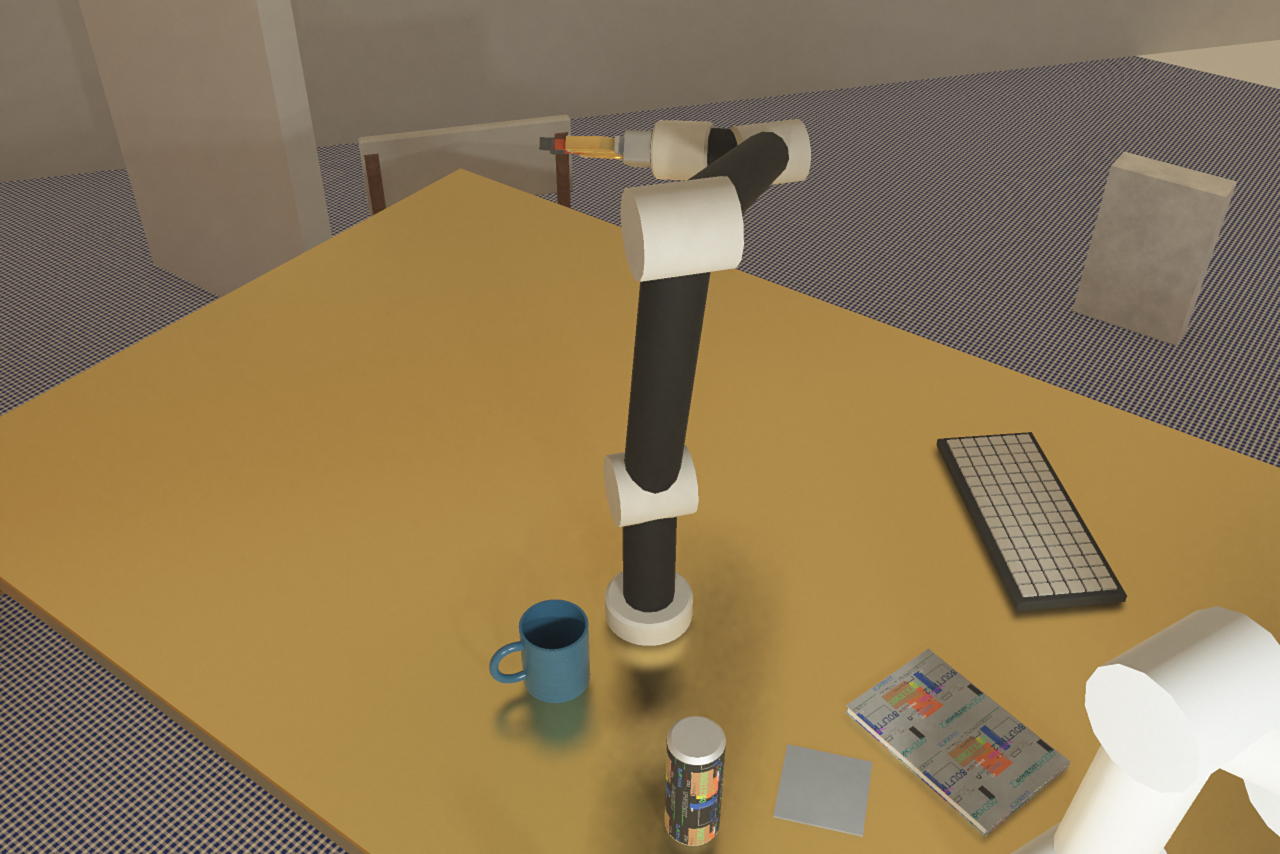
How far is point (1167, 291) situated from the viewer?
10.641 feet

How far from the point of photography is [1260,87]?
4678mm

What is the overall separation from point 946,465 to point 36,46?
11.257ft

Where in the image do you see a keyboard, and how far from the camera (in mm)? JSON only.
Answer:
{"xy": [1029, 523], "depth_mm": 1479}

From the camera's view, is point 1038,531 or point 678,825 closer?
point 678,825

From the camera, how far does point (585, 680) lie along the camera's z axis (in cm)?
129.2

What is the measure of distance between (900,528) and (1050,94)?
11.932 ft

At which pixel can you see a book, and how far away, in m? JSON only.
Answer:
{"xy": [957, 740], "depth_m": 1.236}

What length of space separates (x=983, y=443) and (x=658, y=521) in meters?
0.558

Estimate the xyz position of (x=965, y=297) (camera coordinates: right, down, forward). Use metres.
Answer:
(0.937, -0.373, 3.500)

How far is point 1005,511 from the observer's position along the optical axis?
1496mm

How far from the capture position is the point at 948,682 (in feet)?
4.247

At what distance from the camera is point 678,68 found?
14.537 ft

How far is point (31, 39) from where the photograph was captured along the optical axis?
12.464ft

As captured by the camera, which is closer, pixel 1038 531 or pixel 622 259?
pixel 1038 531

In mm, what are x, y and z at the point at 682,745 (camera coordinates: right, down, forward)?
(38, 283, 1081)

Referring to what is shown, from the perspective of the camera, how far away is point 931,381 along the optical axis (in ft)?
5.692

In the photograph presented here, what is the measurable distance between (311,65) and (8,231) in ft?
3.586
